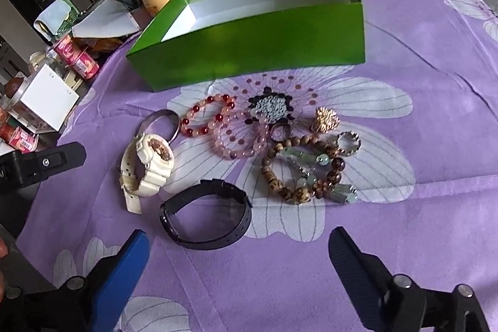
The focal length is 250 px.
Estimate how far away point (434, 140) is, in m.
0.162
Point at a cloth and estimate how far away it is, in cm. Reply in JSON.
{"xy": [444, 149], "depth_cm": 15.4}
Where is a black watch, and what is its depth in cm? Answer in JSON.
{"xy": [219, 187], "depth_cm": 20.2}
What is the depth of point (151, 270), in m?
0.195
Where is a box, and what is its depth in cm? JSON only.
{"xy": [296, 12], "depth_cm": 19.2}
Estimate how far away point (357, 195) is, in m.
0.169
